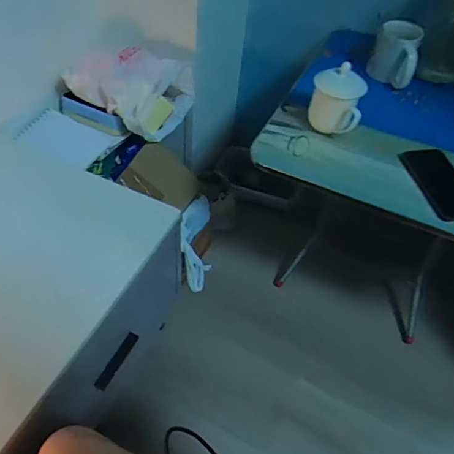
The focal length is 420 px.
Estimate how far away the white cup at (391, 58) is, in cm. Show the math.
Endpoints: (406, 20), (384, 83)
Physical span ≈ 14.1 cm
Span in pixels = √((406 − 384)² + (83 − 20)²) = 67 px
Depth = focal length × physical span ÷ span in pixels = 420 × 14.1 ÷ 67 = 88.4 cm
